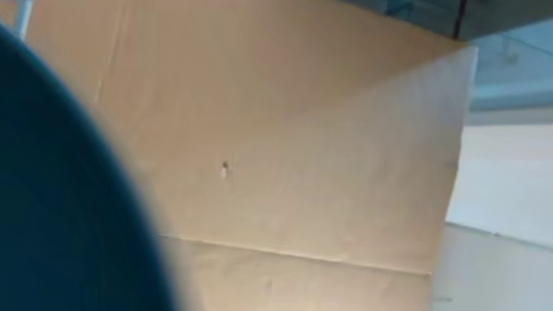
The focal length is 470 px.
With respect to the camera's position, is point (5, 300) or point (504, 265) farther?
point (504, 265)

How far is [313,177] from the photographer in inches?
29.05

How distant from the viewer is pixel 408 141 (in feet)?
2.583

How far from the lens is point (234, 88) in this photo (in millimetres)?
694

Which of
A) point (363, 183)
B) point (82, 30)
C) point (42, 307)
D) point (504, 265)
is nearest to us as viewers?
point (42, 307)

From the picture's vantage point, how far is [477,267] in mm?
2678

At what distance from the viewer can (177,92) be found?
0.669 m

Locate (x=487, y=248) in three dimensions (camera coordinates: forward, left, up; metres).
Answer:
(2.606, -1.159, -0.513)

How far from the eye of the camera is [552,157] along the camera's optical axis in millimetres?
2148

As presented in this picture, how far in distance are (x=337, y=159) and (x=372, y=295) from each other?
0.239 metres

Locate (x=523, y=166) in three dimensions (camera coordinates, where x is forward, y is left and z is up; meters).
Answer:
(2.337, -1.204, -0.055)

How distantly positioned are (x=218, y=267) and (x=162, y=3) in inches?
15.35

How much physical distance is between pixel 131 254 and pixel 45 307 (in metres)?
0.031

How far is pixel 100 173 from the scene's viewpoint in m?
0.139

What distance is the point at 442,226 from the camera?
0.815 meters

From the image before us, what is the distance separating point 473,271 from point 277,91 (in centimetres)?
240.4

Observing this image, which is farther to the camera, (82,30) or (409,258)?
(409,258)

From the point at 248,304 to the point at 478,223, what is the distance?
2.220 meters

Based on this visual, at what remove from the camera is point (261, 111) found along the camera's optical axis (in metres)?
0.708

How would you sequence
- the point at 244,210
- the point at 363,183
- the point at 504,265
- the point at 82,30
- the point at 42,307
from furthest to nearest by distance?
the point at 504,265 → the point at 363,183 → the point at 244,210 → the point at 82,30 → the point at 42,307

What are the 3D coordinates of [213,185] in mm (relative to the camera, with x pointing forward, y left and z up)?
(690, 93, -44)

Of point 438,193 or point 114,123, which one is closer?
point 114,123

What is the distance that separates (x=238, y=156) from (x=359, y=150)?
0.653 ft
